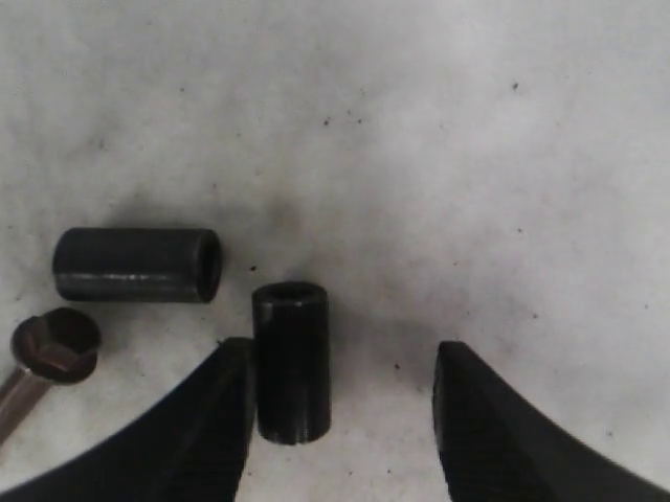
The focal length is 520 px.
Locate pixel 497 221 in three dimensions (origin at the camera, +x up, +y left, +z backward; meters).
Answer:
(0.002, -0.039, -0.124)

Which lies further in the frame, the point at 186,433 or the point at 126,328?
the point at 126,328

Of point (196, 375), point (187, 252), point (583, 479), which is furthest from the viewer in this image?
point (187, 252)

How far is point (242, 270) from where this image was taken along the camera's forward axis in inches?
5.12

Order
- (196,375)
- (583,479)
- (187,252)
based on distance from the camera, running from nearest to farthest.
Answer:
(583,479)
(196,375)
(187,252)

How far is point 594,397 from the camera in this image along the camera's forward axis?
0.128 m

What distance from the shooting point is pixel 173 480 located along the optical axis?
0.217 feet

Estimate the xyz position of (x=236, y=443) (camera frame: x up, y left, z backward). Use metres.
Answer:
(-0.042, 0.019, -0.101)

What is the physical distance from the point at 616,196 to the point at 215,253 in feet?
0.309

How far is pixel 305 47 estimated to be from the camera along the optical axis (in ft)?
0.397

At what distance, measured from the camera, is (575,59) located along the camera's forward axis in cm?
11.7

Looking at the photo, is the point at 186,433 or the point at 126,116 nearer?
the point at 186,433

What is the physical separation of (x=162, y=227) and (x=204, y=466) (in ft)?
0.215

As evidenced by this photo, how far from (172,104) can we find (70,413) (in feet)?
0.284

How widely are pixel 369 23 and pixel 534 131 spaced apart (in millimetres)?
45

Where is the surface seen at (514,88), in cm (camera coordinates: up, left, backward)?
(3.2, -4.1, -11.9)

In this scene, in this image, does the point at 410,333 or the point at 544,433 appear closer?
the point at 544,433

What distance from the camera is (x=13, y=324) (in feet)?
0.449

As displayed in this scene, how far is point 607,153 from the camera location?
0.120 metres

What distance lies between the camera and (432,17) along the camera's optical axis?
0.387 ft

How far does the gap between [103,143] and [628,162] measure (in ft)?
0.408

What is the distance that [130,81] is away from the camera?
125 millimetres

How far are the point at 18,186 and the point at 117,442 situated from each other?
0.281 ft
